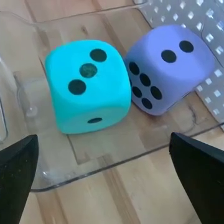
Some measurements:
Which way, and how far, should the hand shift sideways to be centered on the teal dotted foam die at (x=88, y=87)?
Something like 1.3 cm left.
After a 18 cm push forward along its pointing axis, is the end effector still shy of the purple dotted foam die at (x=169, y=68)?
no
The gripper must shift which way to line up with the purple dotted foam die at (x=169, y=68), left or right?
Right, that's it.
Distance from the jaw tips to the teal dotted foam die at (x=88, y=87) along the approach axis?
Close to 9.4 cm.
